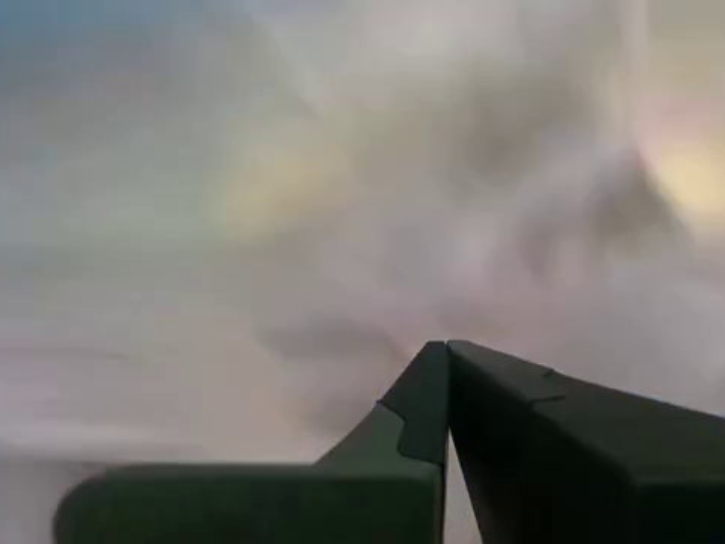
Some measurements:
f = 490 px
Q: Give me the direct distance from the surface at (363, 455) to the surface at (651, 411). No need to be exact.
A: 4 cm
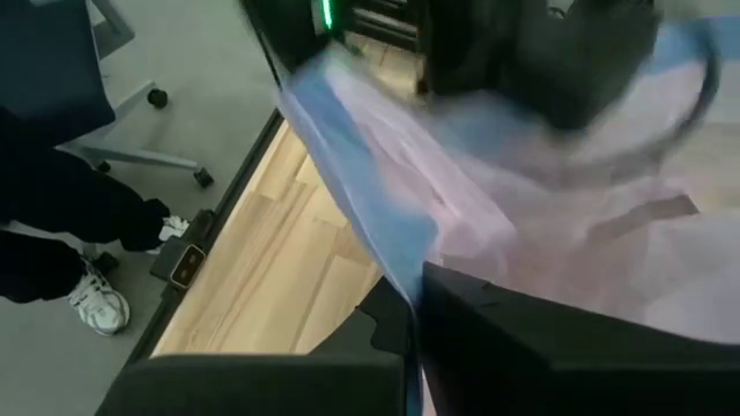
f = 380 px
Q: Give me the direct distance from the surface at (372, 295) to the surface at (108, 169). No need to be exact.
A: 148 cm
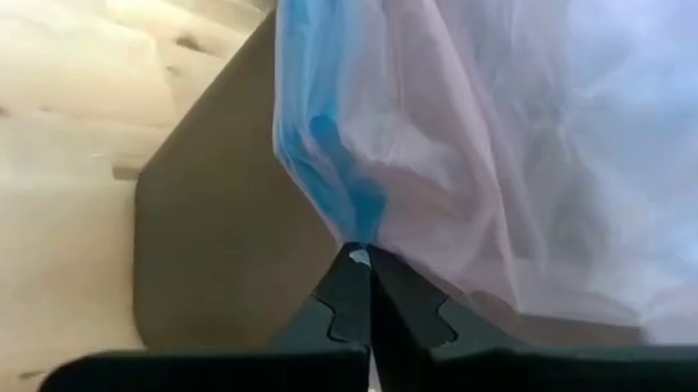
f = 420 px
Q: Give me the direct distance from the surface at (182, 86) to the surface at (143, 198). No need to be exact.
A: 13 cm
